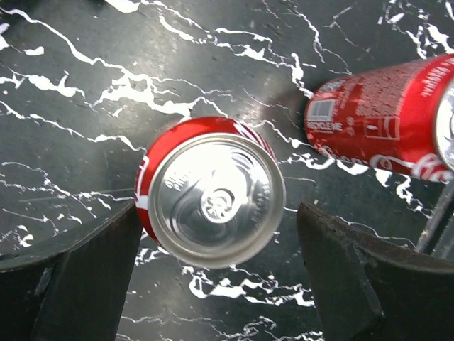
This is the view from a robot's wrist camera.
For the red can located at (210,190), is its width over 3cm?
A: No B: Yes
B: Yes
